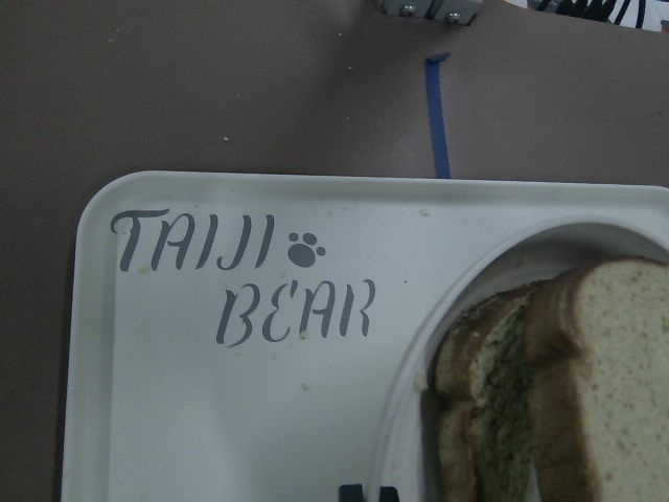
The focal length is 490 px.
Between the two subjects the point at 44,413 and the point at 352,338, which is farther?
the point at 352,338

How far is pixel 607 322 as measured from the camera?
144 mm

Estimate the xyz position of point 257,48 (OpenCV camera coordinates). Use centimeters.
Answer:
(-4.6, -12.2, 28.9)

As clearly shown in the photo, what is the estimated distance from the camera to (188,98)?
269 millimetres

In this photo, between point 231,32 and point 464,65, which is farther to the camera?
point 464,65

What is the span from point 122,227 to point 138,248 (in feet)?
0.043

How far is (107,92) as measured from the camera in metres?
0.259

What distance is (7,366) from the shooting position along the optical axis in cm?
21.2

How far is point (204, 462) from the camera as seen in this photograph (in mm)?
219

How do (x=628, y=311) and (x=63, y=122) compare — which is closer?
(x=628, y=311)

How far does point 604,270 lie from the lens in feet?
0.487

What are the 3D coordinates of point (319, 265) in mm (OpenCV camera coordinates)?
(-8, 6, 258)

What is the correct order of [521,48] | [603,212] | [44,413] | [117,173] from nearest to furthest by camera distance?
[44,413], [117,173], [603,212], [521,48]

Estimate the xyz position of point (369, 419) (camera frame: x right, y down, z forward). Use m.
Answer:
(0.017, 0.082, 0.241)

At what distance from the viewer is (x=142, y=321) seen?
0.754ft

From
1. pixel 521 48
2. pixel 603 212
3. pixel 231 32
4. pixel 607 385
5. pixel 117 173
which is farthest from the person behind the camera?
pixel 521 48

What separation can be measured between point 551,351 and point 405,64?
225 mm

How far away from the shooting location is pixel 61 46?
10.23 inches

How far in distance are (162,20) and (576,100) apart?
10.86 inches

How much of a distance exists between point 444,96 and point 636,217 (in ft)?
0.492

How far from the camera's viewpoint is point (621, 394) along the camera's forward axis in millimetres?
139

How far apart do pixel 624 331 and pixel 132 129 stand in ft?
0.788

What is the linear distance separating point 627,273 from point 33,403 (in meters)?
0.237
